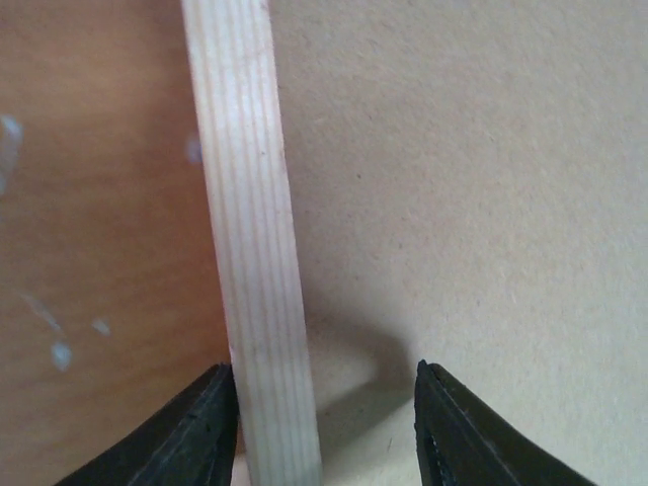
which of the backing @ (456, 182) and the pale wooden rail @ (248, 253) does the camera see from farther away the backing
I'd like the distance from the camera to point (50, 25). about 7.8 centimetres
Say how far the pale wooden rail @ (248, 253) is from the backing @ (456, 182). about 6.1 centimetres
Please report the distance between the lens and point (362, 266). about 10.2 centimetres
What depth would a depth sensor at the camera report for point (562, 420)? about 12.5 centimetres
